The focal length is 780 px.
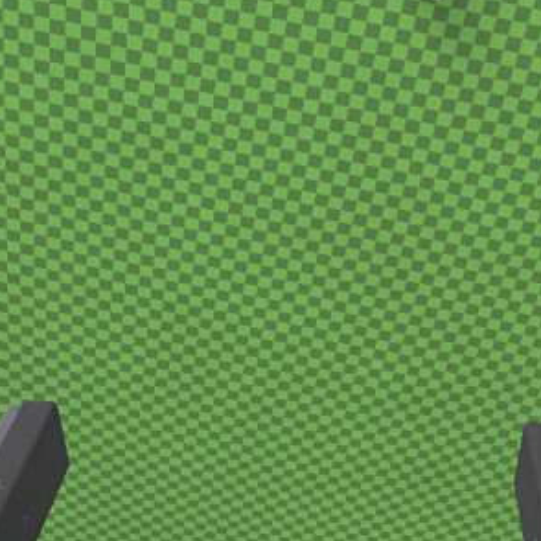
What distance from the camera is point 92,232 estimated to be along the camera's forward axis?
1.630ft

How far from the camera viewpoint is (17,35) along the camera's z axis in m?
0.429

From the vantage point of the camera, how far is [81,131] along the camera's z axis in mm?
457

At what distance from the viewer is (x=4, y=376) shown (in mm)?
575

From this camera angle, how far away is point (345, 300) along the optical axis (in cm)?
50.2

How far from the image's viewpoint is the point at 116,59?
42.9cm

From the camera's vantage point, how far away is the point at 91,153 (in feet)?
1.525

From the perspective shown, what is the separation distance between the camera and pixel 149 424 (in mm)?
585

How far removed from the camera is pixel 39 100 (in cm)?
45.0
